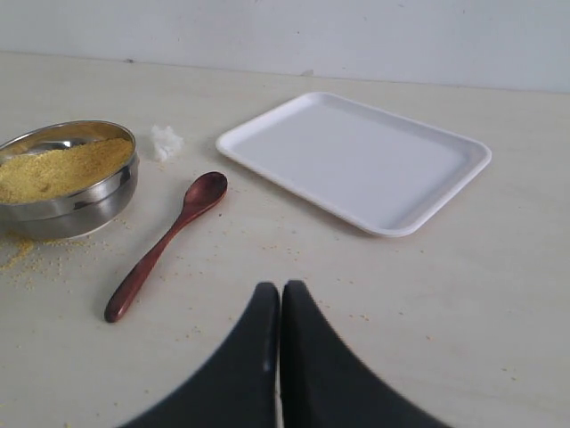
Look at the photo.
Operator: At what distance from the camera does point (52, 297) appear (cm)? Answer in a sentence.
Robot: I'd say 35.1 centimetres.
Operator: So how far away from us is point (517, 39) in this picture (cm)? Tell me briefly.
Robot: Roughly 56.1 centimetres from the viewpoint.
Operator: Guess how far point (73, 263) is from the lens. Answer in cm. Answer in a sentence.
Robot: Its depth is about 38.0 centimetres.
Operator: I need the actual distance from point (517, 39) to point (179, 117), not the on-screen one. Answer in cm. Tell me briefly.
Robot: Somewhere around 44.7 centimetres.
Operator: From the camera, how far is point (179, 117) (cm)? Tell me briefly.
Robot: Estimated at 59.4 centimetres.
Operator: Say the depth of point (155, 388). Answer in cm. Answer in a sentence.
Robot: That's 28.4 centimetres.
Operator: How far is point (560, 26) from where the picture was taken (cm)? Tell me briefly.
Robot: About 53.7 centimetres.
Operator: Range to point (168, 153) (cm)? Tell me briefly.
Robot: Depth: 51.6 centimetres.
